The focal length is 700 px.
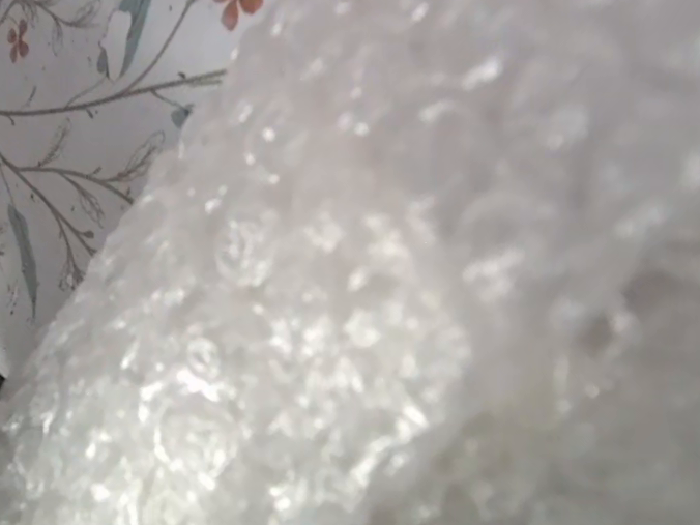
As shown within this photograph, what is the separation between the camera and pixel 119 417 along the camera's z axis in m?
0.092

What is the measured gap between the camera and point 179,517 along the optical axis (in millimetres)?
89

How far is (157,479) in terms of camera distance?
8.9 cm

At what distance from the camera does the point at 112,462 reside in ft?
0.300

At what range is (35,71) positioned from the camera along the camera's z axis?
19.4 cm

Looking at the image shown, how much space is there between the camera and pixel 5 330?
0.199 meters

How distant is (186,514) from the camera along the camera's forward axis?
3.48 inches

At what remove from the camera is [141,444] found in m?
0.090

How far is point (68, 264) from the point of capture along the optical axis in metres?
0.185
